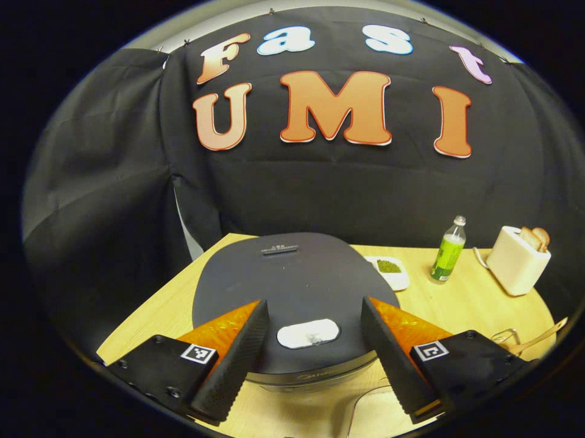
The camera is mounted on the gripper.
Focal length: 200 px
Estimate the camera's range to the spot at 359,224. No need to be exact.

That's 674 mm.

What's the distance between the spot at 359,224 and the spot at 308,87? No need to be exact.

They're about 586 mm apart.

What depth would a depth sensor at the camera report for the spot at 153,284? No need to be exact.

The camera is 772 mm from the spot at 153,284.

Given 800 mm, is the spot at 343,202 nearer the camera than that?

yes

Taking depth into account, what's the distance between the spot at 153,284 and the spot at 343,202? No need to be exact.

Around 1024 mm.

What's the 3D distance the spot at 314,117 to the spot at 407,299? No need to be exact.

They're about 656 mm apart.

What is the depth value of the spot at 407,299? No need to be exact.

Roughly 364 mm.

